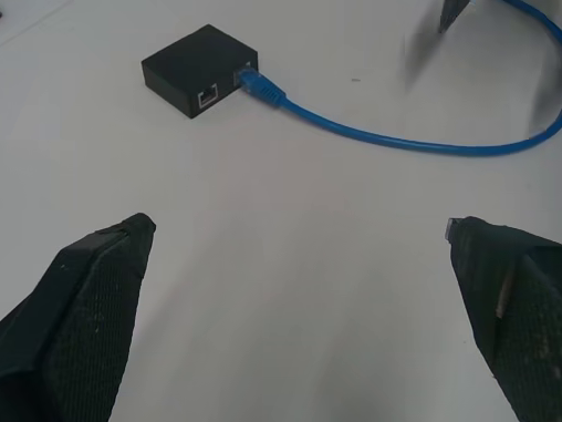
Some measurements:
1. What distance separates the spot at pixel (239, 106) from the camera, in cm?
25.2 centimeters
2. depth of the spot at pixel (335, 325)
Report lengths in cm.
17.6 centimeters
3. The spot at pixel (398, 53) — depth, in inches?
11.2 inches
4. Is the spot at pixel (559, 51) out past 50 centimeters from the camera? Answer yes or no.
No
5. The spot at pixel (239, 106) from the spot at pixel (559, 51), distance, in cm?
21.4 centimeters
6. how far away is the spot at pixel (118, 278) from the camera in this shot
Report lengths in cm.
8.0 centimeters
